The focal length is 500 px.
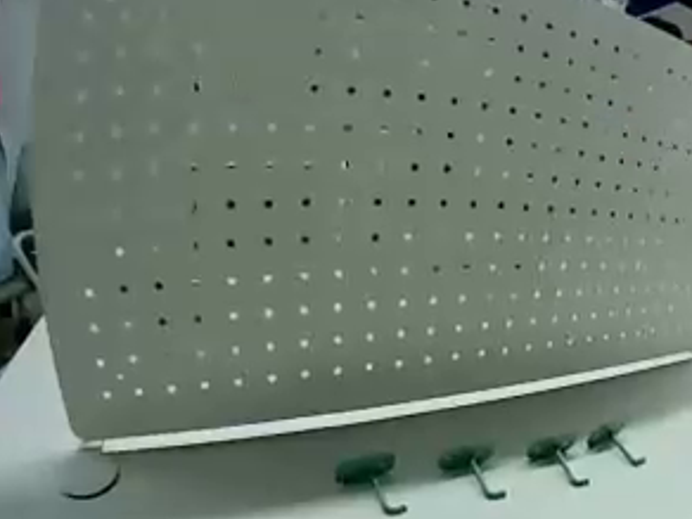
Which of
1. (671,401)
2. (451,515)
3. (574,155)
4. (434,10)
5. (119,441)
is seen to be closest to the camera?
(451,515)

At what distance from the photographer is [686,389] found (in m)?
0.441

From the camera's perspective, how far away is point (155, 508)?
29.1 cm

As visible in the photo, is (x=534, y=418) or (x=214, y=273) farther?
(x=534, y=418)

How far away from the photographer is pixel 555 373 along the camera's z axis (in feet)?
1.484

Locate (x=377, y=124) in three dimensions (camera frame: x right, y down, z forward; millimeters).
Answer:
(19, -94, 341)

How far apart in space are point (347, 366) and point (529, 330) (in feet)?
0.563

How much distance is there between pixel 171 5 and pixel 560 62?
0.297m

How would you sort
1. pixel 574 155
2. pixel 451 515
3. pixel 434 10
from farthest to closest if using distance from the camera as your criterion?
pixel 574 155, pixel 434 10, pixel 451 515

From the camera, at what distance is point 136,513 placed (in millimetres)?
285

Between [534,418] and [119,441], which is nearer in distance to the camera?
[119,441]

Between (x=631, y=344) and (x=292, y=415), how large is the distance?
36.8 centimetres

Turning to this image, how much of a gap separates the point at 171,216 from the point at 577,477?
0.343m

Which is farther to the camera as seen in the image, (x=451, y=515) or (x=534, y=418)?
(x=534, y=418)

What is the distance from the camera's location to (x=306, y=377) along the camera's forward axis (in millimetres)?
378

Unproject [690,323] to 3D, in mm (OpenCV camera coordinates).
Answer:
(416, 68, 502)

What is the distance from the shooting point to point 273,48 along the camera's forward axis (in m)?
0.309

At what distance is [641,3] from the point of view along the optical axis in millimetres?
3174

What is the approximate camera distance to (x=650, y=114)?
1.320ft

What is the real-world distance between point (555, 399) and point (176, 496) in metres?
0.345

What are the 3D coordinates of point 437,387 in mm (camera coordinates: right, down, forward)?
(77, 109, 415)

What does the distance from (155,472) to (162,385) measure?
0.212 ft

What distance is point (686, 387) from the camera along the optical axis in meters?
0.445
